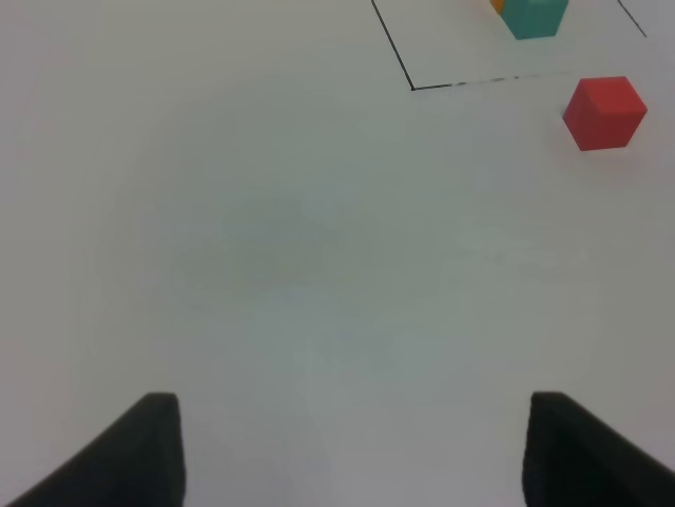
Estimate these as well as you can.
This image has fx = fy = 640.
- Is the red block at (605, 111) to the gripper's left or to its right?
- right
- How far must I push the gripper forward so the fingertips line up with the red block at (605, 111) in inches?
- about 14.5 inches
